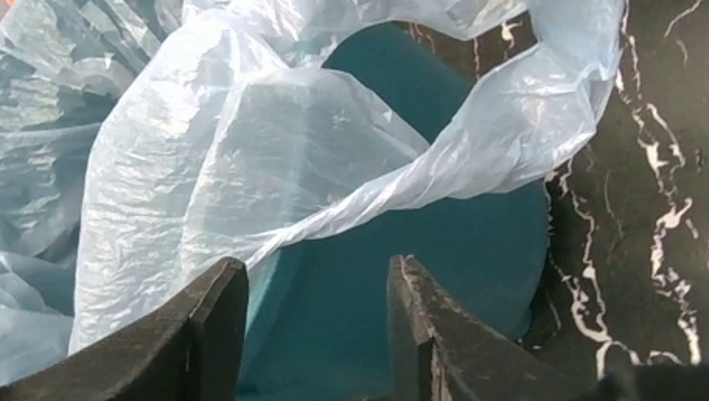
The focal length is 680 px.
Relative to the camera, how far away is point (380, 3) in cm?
21.2

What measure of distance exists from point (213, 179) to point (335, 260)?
0.184 ft

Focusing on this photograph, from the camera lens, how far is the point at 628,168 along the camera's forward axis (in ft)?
1.345

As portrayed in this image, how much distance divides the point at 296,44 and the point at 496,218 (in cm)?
16.4

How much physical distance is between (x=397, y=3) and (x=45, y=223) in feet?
0.739

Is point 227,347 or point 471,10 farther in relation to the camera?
point 471,10

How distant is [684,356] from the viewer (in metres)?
0.375

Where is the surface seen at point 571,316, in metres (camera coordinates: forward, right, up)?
(0.416, 0.134, -0.071)

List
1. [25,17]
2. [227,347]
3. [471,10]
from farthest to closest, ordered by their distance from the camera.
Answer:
[25,17]
[471,10]
[227,347]

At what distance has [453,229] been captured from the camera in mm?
296

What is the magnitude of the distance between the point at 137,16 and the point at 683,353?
343 millimetres

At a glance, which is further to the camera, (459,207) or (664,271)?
(664,271)

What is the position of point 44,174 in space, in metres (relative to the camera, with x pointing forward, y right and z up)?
(0.344, -0.160, 0.013)

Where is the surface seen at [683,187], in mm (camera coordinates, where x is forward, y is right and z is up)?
(390, 190, 8)

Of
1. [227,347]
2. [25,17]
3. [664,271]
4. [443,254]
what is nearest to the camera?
[227,347]

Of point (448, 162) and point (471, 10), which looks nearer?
point (448, 162)

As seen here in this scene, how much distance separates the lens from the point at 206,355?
11.0cm

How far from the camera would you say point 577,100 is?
206 mm

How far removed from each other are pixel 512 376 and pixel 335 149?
122mm

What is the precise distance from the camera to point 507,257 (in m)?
0.349

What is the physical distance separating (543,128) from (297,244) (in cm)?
8.3

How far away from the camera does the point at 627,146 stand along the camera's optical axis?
41.3 centimetres

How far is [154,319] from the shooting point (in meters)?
0.106
